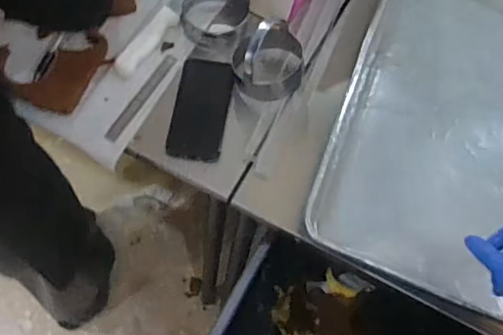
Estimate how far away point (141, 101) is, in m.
0.77
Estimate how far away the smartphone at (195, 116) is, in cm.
74.4
